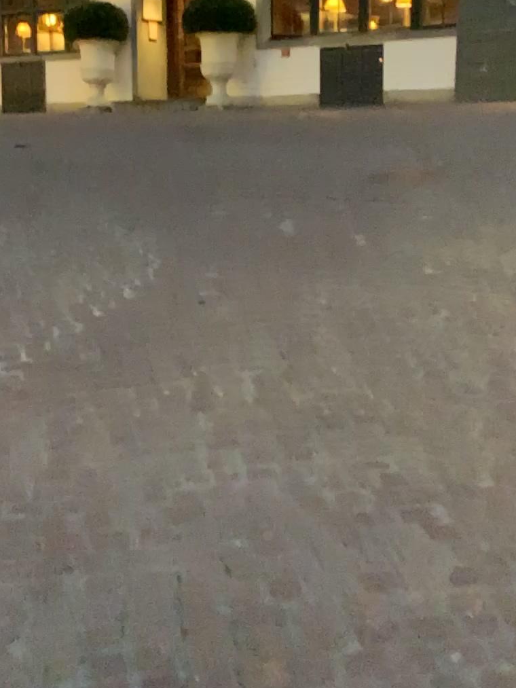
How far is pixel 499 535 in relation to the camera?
2.70 metres

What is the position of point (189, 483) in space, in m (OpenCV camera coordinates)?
(-0.19, 0.38, 3.01)

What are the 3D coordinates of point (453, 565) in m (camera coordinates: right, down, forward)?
(0.45, 0.51, 2.57)

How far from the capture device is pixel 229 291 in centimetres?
486

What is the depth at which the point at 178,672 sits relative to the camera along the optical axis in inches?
86.7

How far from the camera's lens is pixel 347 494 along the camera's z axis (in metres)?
2.93

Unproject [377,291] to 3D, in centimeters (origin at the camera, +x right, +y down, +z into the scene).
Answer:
(53, -24, 478)

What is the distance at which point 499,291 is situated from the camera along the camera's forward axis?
469 centimetres

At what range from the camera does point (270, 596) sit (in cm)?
246

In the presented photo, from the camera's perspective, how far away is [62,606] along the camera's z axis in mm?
2437

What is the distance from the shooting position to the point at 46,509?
2.88 metres

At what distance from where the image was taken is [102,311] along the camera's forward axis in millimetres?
4592
